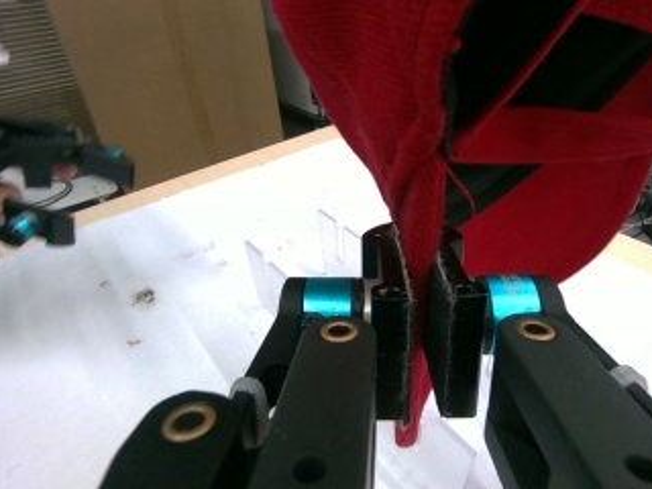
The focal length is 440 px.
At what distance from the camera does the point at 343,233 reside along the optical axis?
0.34m

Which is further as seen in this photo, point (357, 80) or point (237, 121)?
point (237, 121)

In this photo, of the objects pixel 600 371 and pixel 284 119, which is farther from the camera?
pixel 284 119

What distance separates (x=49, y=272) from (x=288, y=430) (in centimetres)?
48.4

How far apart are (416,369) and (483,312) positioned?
2.4cm

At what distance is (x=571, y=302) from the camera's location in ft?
1.10

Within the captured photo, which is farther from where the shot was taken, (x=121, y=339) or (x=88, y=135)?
(x=88, y=135)

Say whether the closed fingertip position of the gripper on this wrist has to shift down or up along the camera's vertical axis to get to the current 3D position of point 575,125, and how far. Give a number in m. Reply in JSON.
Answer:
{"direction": "up", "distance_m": 0.034}

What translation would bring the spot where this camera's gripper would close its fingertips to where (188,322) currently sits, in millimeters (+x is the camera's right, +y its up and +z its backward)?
(-129, -57, -258)

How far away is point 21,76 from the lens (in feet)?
6.74

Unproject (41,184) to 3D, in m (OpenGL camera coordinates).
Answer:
(-0.214, 0.046, -0.352)

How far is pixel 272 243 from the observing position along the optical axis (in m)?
0.45

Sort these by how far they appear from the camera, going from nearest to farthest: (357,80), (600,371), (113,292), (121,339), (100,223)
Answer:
(600,371) → (357,80) → (121,339) → (113,292) → (100,223)

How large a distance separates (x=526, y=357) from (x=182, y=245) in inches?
17.39

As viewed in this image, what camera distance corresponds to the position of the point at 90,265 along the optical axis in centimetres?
45.7

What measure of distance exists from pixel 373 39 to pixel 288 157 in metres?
0.56

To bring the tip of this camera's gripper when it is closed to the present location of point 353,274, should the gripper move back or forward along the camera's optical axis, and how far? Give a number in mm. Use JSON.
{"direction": "forward", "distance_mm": 241}

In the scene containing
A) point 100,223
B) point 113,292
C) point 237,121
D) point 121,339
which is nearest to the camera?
point 121,339

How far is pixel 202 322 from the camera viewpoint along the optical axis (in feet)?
1.21

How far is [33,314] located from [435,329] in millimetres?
420

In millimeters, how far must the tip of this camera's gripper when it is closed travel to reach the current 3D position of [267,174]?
493

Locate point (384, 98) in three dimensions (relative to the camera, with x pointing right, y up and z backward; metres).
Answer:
(0.011, 0.027, -0.080)

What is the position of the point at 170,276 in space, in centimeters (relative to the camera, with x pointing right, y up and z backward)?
(-14.4, -3.0, -42.7)

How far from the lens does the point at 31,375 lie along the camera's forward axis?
1.127 ft

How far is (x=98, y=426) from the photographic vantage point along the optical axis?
0.980 ft

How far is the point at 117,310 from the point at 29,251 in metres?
0.17

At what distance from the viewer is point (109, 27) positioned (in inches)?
63.74
